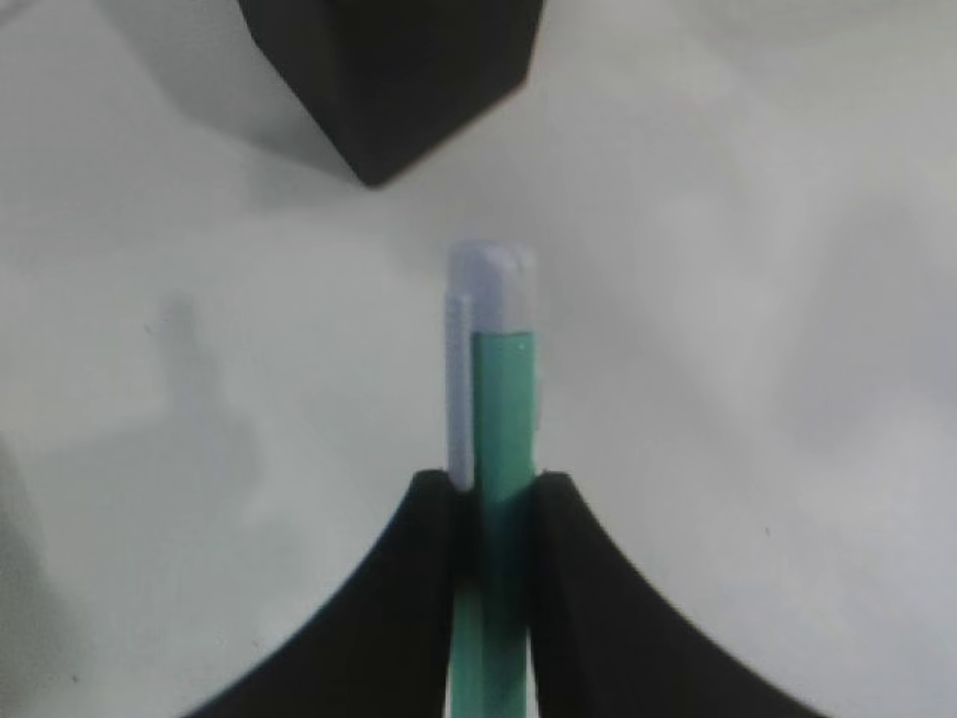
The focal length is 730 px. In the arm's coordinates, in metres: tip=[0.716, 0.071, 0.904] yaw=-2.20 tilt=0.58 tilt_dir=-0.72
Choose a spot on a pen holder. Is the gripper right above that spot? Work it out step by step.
Pen holder: pixel (391, 75)
Going straight down, the gripper lands at: (493, 529)
Gap right in the picture ≈ -0.024 m
Gap up in the picture ≈ 0.115 m
Picture right, in the arm's axes = (cos(yaw), sin(yaw)) = (cos(-2.20), sin(-2.20)) = (-0.589, -0.808)
Picture up, in the arm's axes = (-sin(yaw), cos(yaw)) = (0.808, -0.589)
Move = gap right * picture right + gap up * picture up = -0.024 * (-0.589, -0.808) + 0.115 * (0.808, -0.589) = (0.107, -0.048) m
New position = tip + move = (0.716, 0.071) + (0.107, -0.048) = (0.823, 0.023) m
Distance to move = sqrt(0.107^2 + (-0.048)^2) = 0.117 m
Lined up (within 0.02 m)? 0.117 >= 0.02, so no
